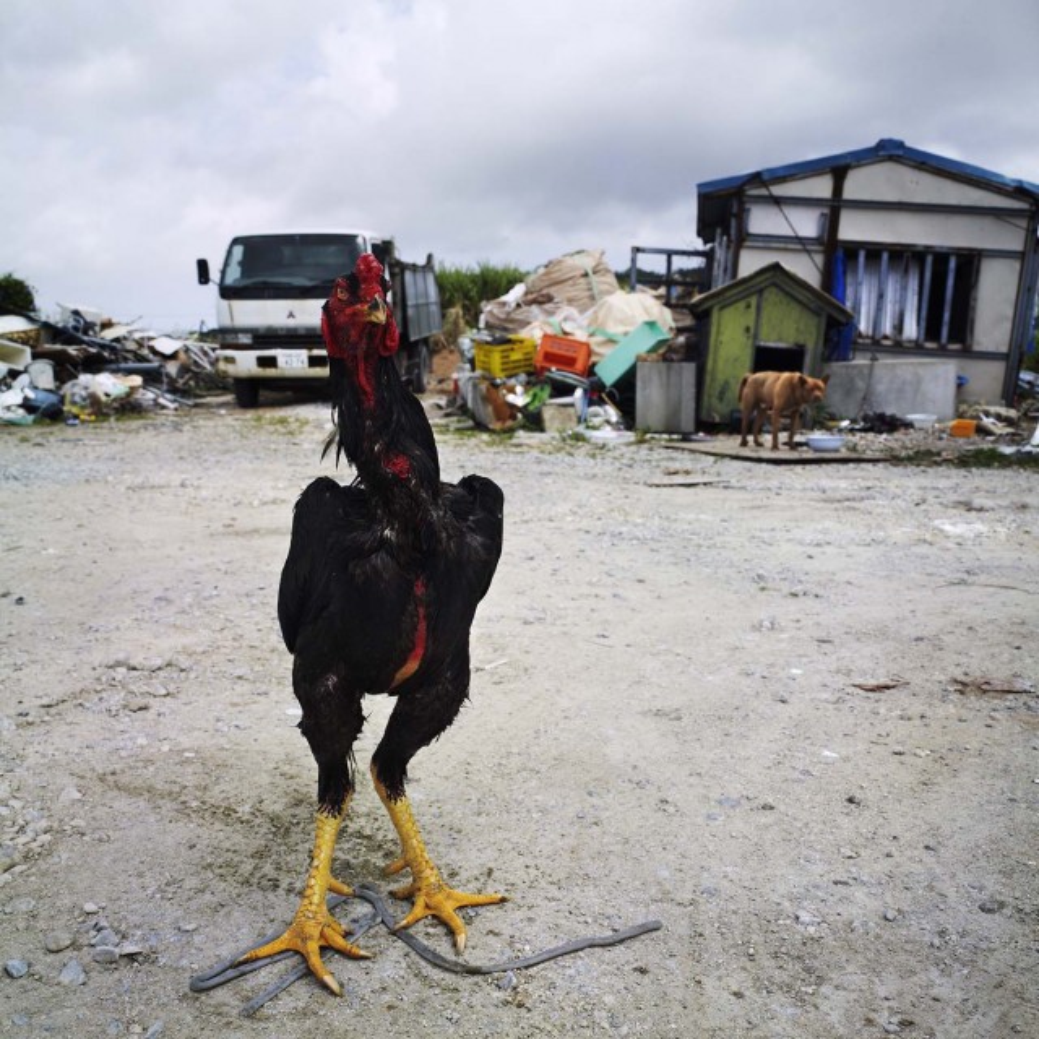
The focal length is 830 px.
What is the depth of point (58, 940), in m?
2.424
